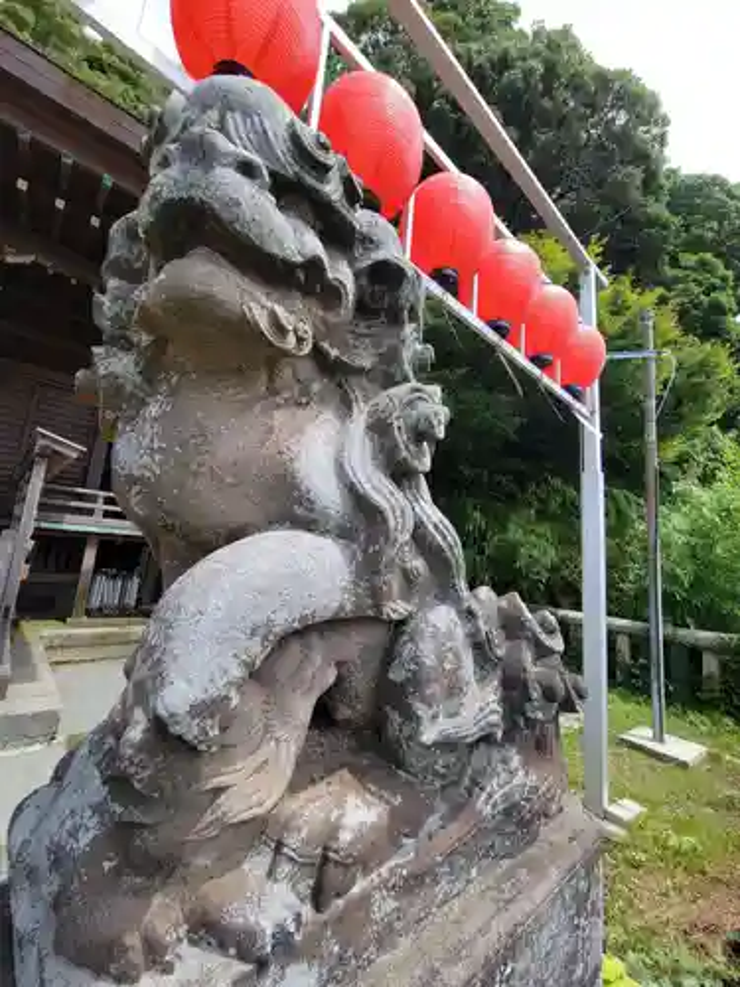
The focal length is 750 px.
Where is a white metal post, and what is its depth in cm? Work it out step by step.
Position in the image: (592, 583)
Edges: (589, 267), (600, 816)
Size in pixels = sqrt((600 - 589)^2 + (816 - 267)^2) = 549 px
True size ≈ 291.9 cm
Depth = focal length * true size / size in pixels = 750 * 291.9 / 549 = 398.8 cm
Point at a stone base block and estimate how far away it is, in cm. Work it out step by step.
Position in the image: (666, 749)
Edges: (622, 735), (705, 757)
Size in pixels = sqrt((705 - 622)^2 + (757 - 735)^2) = 86 px
True size ≈ 53.7 cm
Depth = focal length * true size / size in pixels = 750 * 53.7 / 86 = 468.3 cm
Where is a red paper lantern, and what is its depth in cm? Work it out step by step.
Position in the image: (375, 135)
Edges: (350, 72), (405, 204)
Size in pixels = sqrt((405 - 350)^2 + (204 - 72)^2) = 143 px
True size ≈ 52.1 cm
Depth = focal length * true size / size in pixels = 750 * 52.1 / 143 = 273.3 cm
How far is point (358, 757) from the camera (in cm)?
172.7
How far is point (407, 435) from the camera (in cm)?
172.2
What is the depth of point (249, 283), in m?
1.61
